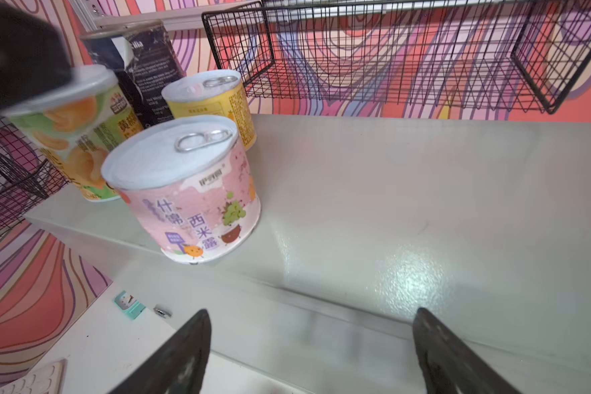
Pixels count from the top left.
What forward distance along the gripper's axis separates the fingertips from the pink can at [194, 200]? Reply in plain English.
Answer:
The approach-axis offset between the TCP and the pink can at [194, 200] is 4.5 cm.
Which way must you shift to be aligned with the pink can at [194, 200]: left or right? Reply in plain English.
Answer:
With respect to the fingers, the pink can at [194, 200] is located on the left.
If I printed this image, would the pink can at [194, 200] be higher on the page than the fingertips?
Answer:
Yes.
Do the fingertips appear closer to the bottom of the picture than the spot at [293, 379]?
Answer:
No.
